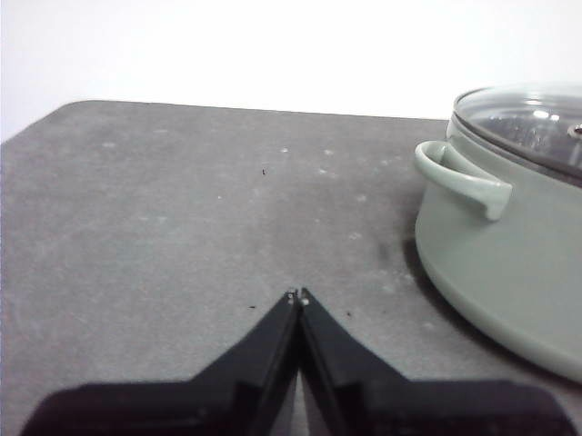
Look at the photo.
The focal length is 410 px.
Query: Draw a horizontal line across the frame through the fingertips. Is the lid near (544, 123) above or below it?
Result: above
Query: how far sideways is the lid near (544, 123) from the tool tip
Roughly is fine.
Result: right by 212 millimetres
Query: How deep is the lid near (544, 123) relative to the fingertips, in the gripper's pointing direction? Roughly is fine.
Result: 249 millimetres
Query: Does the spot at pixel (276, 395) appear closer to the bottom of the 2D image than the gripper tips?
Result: yes
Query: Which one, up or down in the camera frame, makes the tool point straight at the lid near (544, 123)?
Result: up
